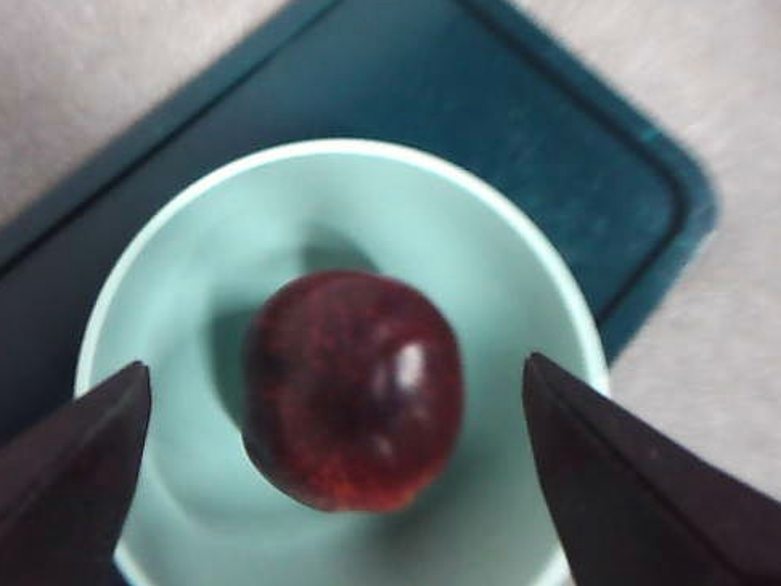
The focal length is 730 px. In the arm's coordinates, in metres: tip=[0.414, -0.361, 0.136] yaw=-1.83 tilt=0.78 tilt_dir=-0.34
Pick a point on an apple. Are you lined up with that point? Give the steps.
Apple: at (351, 355)
Where the gripper would land if it went straight down: (328, 421)
Offset right in the image ≈ 0.005 m
Offset up in the image ≈ 0.015 m
Image right, in the arm's axes = (cos(yaw), sin(yaw)) = (cos(-1.83), sin(-1.83)) = (-0.256, -0.967)
Image up, in the arm's axes = (-sin(yaw), cos(yaw)) = (0.967, -0.256)
Move = offset right × image right + offset up × image up = 0.005 × (-0.256, -0.967) + 0.015 × (0.967, -0.256) = (0.013, -0.009) m
Target = tip + move = (0.414, -0.361) + (0.013, -0.009) = (0.427, -0.370) m
Distance to move = √(0.013² + (-0.009)²) = 0.016 m
Lined up (within 0.02 m)? 0.016 < 0.02, so yes
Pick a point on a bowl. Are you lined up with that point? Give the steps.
Bowl: at (290, 211)
Where the gripper would land if it went straight down: (328, 421)
Offset right in the image ≈ -0.010 m
Offset up in the image ≈ 0.061 m
Image right, in the arm's axes = (cos(yaw), sin(yaw)) = (cos(-1.83), sin(-1.83)) = (-0.256, -0.967)
Image up, in the arm's axes = (-sin(yaw), cos(yaw)) = (0.967, -0.256)
Move = offset right × image right + offset up × image up = -0.010 × (-0.256, -0.967) + 0.061 × (0.967, -0.256) = (0.062, -0.006) m
Target = tip + move = (0.414, -0.361) + (0.062, -0.006) = (0.476, -0.367) m
Distance to move = √(0.062² + (-0.006)²) = 0.062 m
Lined up (within 0.02 m)? 0.062 ≥ 0.02, so no
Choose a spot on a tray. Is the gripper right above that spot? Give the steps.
Tray: at (400, 48)
Where the gripper would land if it went straight down: (328, 421)
Offset right in the image ≈ 0.029 m
Offset up in the image ≈ 0.136 m
Image right, in the arm's axes = (cos(yaw), sin(yaw)) = (cos(-1.83), sin(-1.83)) = (-0.256, -0.967)
Image up, in the arm's axes = (-sin(yaw), cos(yaw)) = (0.967, -0.256)
Move = offset right × image right + offset up × image up = 0.029 × (-0.256, -0.967) + 0.136 × (0.967, -0.256) = (0.124, -0.063) m
Target = tip + move = (0.414, -0.361) + (0.124, -0.063) = (0.538, -0.424) m
Distance to move = √(0.124² + (-0.063)²) = 0.139 m
Lined up (within 0.02 m)? 0.139 ≥ 0.02, so no
